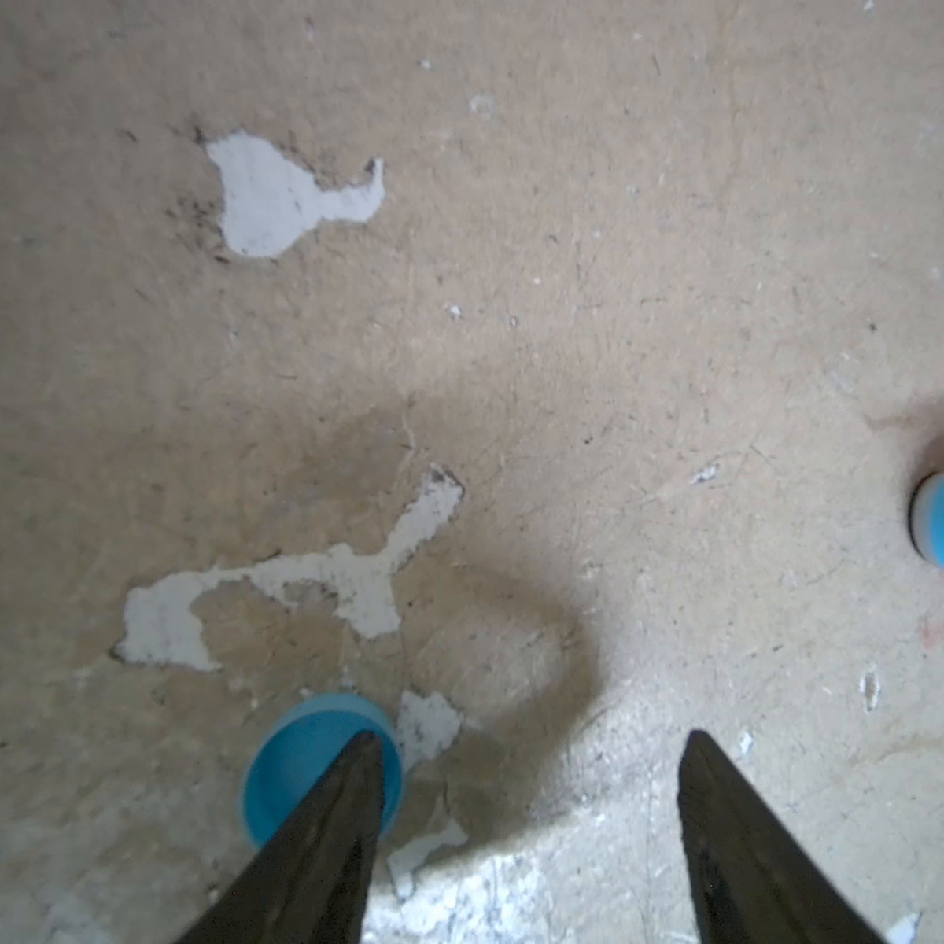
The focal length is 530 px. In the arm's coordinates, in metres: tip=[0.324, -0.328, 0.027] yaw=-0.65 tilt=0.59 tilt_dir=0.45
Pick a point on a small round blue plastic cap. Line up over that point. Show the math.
Small round blue plastic cap: at (309, 735)
Where the gripper would land: (516, 729)
Gap right in the image ≈ -0.039 m
Gap up in the image ≈ 0.005 m
Image right, in the arm's axes = (cos(yaw), sin(yaw)) = (cos(-0.65), sin(-0.65)) = (0.796, -0.605)
Image up, in the arm's axes = (-sin(yaw), cos(yaw)) = (0.605, 0.796)
Move = gap right · image right + gap up · image up = -0.039 · (0.796, -0.605) + 0.005 · (0.605, 0.796) = (-0.028, 0.028) m
Goal = tip + move = (0.324, -0.328) + (-0.028, 0.028) = (0.296, -0.300) m
Length of the move = √((-0.028)² + 0.028²) = 0.040 m
Lined up before the move (within 0.02 m)? 0.040 ≥ 0.02, so no
